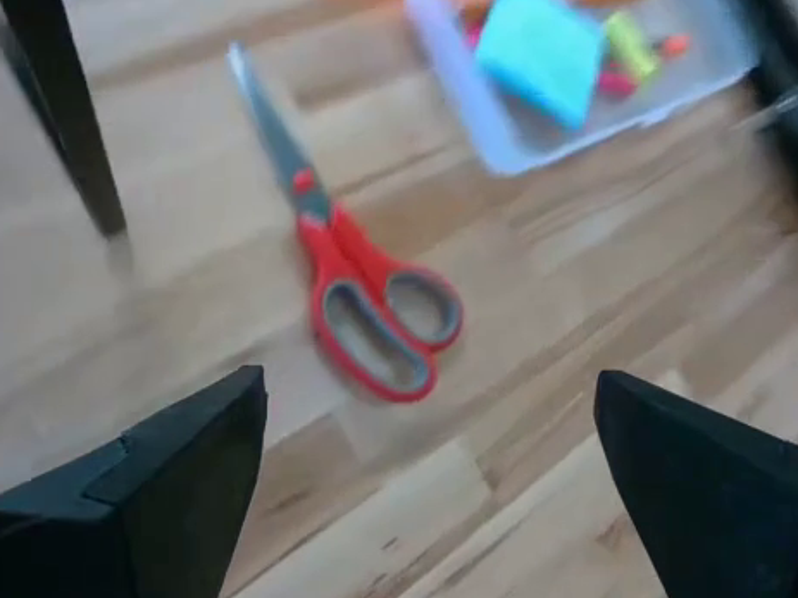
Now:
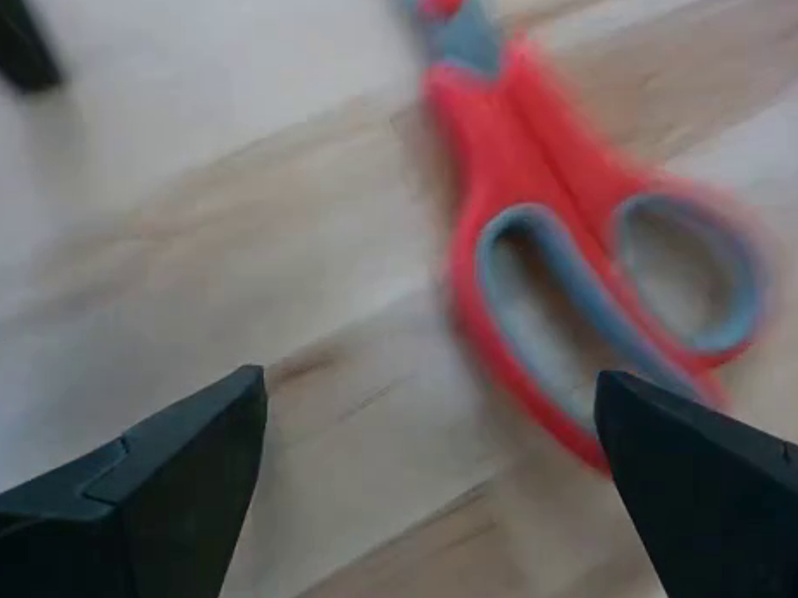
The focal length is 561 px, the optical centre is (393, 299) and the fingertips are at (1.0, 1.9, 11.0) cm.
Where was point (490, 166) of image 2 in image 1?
[326, 262]
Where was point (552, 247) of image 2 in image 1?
[357, 298]
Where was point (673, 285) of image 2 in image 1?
[416, 313]
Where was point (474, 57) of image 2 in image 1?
[318, 210]
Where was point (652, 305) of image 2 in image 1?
[405, 323]
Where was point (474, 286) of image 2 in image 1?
[322, 318]
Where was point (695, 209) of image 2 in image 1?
[423, 278]
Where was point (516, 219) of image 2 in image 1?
[339, 285]
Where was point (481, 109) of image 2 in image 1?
[322, 235]
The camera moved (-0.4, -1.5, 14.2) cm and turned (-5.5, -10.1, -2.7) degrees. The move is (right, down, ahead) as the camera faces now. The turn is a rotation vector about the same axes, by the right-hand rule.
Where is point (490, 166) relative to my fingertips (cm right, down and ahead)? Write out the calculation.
In image 1: (326, 262)
Lens distortion: small
Without the rotation = (326, 262) rotated by (5.5, 10.1, 2.7) degrees = (428, 207)
Parallax in x = 428 - 490 = -62 px
Pixels from centre = 428 - 393 = 35 px
Depth = (focal length * move right - pixels from centre * move ahead) / parallax = (561 * (-0.4) - 35 * 14.2) / (-62) = (-224.4 - 497) / (-62) = -721.4 / (-62) = 11.6 cm
Right of the camera = (x - centre x) * depth / focal length = (490 - 393) * 11.6 / 561 = 2.0 cm
Down from the camera = (y - centre y) * depth / focal length = (166 - 299) * 11.6 / 561 = -2.8 cm
Offset = (right, down, depth) - fingertips = (2.0, -2.8, 11.6) - (1.0, 1.9, 11.0) = (1.0, -4.7, 0.6) cm
Between the fingers? no
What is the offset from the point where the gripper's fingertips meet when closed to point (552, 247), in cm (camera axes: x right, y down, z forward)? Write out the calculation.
In image 1: (357, 298)
Lens distortion: small
Without the rotation = (357, 298) rotated by (5.5, 10.1, 2.7) degrees = (458, 244)
Parallax in x = 458 - 552 = -94 px
Pixels from centre = 458 - 393 = 65 px
Depth = (focal length * move right - pixels from centre * move ahead) / parallax = (561 * (-0.4) - 65 * 14.2) / (-94) = (-224.4 - 923) / (-94) = -1147.4 / (-94) = 12.2 cm
Right of the camera = (x - centre x) * depth / focal length = (552 - 393) * 12.2 / 561 = 3.5 cm
Down from the camera = (y - centre y) * depth / focal length = (247 - 299) * 12.2 / 561 = -1.1 cm
Offset = (right, down, depth) - fingertips = (3.5, -1.1, 12.2) - (1.0, 1.9, 11.0) = (2.5, -3.0, 1.2) cm
Between the fingers? no
